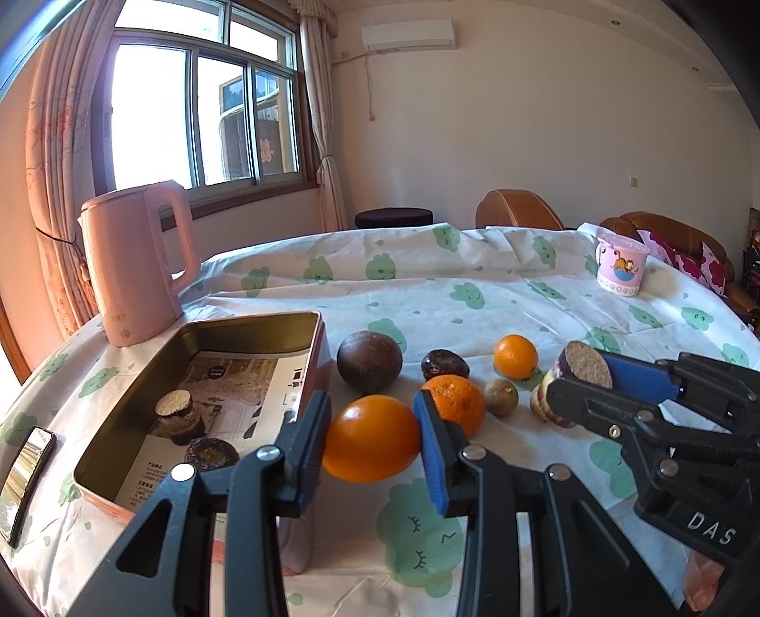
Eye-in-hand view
Checking the dark fruit at (368,360) against the pink kettle at (136,290), the farther from the camera turns out to be the pink kettle.
From the image, the width of the dark fruit at (368,360) is estimated at five centimetres.
